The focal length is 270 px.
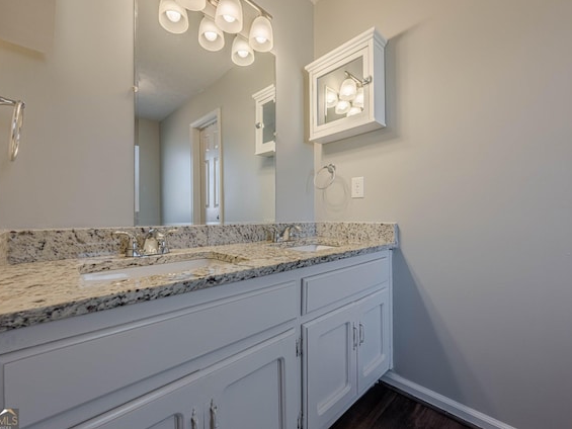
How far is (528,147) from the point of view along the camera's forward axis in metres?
1.07

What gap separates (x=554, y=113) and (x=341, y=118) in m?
0.86

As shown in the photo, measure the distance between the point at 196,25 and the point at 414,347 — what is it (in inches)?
75.6

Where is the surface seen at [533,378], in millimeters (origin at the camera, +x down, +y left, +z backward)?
(640, -959, -1083)

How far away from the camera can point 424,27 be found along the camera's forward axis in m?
1.36

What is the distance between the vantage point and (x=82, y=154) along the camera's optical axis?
973mm

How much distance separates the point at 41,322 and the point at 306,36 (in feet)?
6.68

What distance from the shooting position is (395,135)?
4.75ft

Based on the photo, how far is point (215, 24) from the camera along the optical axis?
134 cm

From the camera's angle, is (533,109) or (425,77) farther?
(425,77)

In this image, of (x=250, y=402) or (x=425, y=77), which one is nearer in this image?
(x=250, y=402)

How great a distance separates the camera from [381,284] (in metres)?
1.37

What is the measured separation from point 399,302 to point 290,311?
2.66 ft

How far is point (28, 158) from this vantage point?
879 mm

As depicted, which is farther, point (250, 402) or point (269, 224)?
point (269, 224)

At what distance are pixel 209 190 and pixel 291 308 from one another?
2.39ft

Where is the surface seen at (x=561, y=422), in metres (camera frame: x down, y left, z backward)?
(0.77, -1.02, -1.03)

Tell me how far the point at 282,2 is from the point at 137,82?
1.13 m

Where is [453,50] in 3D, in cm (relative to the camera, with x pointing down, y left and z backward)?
(-76, -77, -127)

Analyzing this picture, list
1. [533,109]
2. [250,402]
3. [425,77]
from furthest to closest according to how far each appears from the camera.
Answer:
[425,77] → [533,109] → [250,402]

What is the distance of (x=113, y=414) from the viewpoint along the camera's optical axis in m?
0.52

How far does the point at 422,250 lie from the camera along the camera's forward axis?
1360 millimetres

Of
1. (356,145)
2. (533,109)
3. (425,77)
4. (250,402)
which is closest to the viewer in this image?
(250,402)
